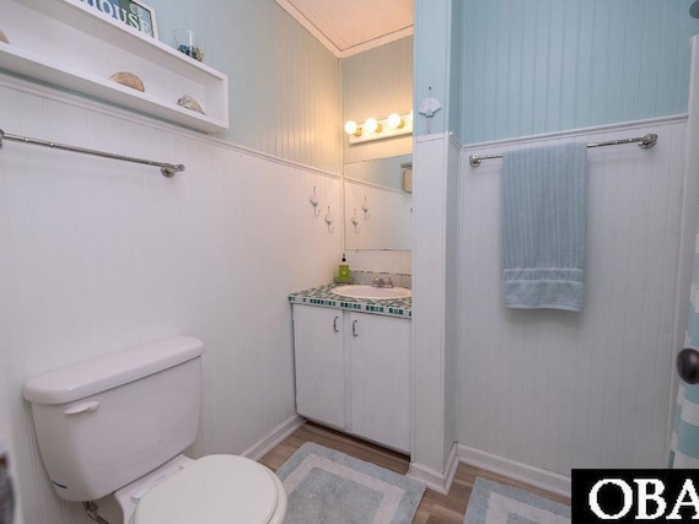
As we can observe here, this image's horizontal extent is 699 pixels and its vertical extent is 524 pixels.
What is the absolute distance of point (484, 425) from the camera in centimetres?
165

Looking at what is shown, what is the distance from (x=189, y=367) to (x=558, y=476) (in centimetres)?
177

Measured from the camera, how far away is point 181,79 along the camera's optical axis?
54.1 inches

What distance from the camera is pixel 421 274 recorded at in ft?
4.83

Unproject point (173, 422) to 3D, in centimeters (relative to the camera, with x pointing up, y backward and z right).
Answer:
(-60, -121, -65)

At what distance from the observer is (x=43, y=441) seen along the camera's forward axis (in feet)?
3.26

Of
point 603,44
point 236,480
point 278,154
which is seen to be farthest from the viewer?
point 278,154

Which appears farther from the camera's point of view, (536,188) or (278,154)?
(278,154)

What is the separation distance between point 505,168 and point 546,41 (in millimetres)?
585

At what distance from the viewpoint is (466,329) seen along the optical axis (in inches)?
65.1

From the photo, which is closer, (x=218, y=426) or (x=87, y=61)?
(x=87, y=61)

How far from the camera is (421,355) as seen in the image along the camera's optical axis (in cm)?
151

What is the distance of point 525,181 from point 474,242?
0.37 metres

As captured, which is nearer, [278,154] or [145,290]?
[145,290]

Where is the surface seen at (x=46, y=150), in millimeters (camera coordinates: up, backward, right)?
(349, -1030, -943)

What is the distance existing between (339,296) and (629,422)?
58.7 inches

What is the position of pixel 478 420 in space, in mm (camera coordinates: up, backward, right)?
(-852, -1668, 698)

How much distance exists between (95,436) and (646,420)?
208 centimetres

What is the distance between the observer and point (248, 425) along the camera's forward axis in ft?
5.70

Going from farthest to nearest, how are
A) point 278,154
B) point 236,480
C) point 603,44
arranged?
point 278,154
point 603,44
point 236,480

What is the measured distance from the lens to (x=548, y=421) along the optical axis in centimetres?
150

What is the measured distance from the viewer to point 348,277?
2.34m

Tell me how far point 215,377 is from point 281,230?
860 millimetres
